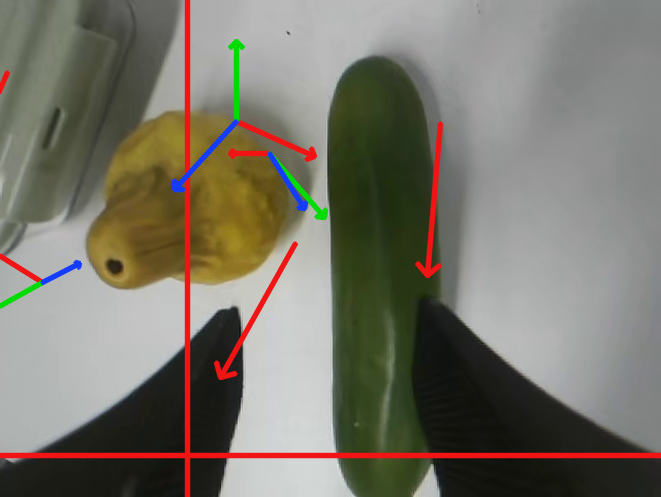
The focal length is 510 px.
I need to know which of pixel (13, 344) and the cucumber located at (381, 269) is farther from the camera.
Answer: pixel (13, 344)
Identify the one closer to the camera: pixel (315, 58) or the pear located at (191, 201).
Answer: the pear located at (191, 201)
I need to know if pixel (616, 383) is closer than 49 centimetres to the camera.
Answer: yes
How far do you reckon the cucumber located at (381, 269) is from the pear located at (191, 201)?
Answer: 7.1 centimetres
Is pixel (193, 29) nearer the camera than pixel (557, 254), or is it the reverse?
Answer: pixel (557, 254)
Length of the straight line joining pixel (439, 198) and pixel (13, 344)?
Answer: 24.2 centimetres
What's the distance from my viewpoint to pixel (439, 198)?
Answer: 21.4 centimetres
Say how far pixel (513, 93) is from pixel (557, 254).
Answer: 6.6 centimetres
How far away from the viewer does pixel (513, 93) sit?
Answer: 20.4 centimetres
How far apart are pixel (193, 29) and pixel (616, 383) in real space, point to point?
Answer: 23.8 centimetres
